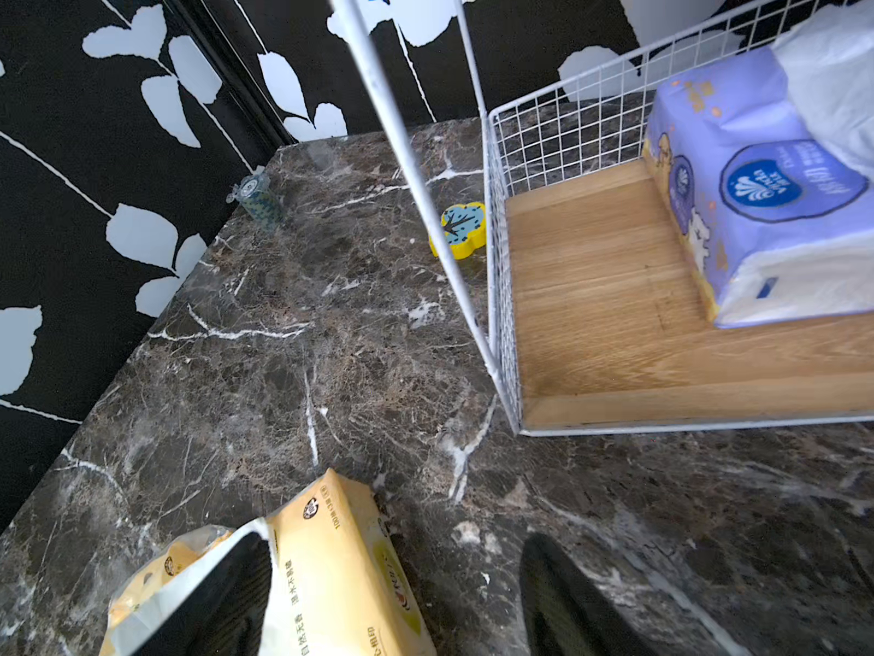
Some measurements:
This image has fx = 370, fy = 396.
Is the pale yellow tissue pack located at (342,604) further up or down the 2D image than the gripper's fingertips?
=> In the 2D image, the pale yellow tissue pack located at (342,604) appears further down.
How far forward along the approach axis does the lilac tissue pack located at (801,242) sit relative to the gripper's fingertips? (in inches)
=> The lilac tissue pack located at (801,242) is 3.3 in ahead.
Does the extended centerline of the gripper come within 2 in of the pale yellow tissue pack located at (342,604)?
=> no
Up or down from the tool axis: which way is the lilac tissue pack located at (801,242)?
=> In gripper coordinates, the vertical direction toward the lilac tissue pack located at (801,242) is up.
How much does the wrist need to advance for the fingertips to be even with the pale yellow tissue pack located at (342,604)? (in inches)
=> 1.6 in in the pointing direction.
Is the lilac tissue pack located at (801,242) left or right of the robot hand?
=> Right!
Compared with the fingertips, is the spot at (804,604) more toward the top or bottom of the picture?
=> The spot at (804,604) is nearer the bottom of the picture than the fingertips.
